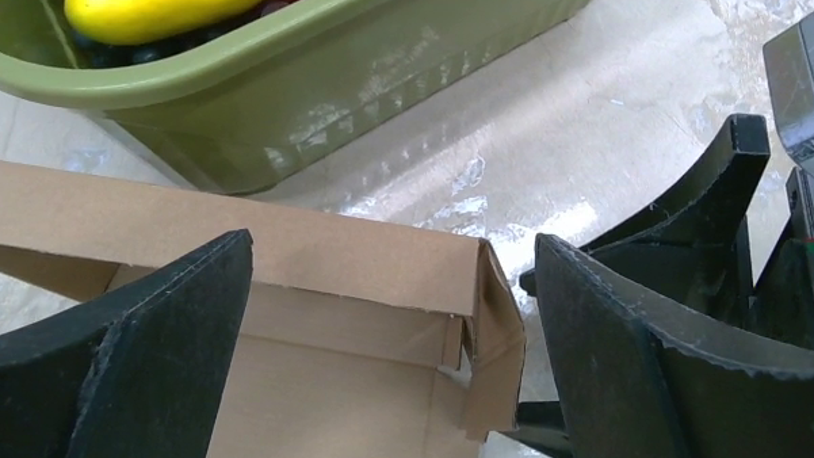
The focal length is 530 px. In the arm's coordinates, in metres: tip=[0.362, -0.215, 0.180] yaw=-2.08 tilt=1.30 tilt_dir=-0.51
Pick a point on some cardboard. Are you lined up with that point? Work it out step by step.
Cardboard: pixel (377, 409)
Spot straight below the gripper: (393, 268)
Gap right in the picture ≈ -0.011 m
Gap up in the picture ≈ -0.040 m
Picture right, in the arm's axes = (cos(yaw), sin(yaw)) = (cos(-2.08), sin(-2.08)) = (-0.487, -0.873)
Picture up, in the arm's axes = (-sin(yaw), cos(yaw)) = (0.873, -0.487)
Move = gap right × picture right + gap up × picture up = -0.011 × (-0.487, -0.873) + (-0.040) × (0.873, -0.487) = (-0.030, 0.029) m
Target = tip + move = (0.362, -0.215) + (-0.030, 0.029) = (0.332, -0.186) m
Length of the move = √((-0.030)² + 0.029²) = 0.042 m
Lined up (within 0.02 m)? 0.042 ≥ 0.02, so no
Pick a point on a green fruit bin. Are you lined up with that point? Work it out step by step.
Green fruit bin: pixel (239, 111)
Spot straight below the gripper: (393, 268)
Gap right in the picture ≈ -0.064 m
Gap up in the picture ≈ 0.068 m
Picture right, in the arm's axes = (cos(yaw), sin(yaw)) = (cos(-2.08), sin(-2.08)) = (-0.487, -0.873)
Picture up, in the arm's axes = (-sin(yaw), cos(yaw)) = (0.873, -0.487)
Move = gap right × picture right + gap up × picture up = -0.064 × (-0.487, -0.873) + 0.068 × (0.873, -0.487) = (0.091, 0.023) m
Target = tip + move = (0.362, -0.215) + (0.091, 0.023) = (0.453, -0.192) m
Length of the move = √(0.091² + 0.023²) = 0.094 m
Lined up (within 0.02 m)? 0.094 ≥ 0.02, so no
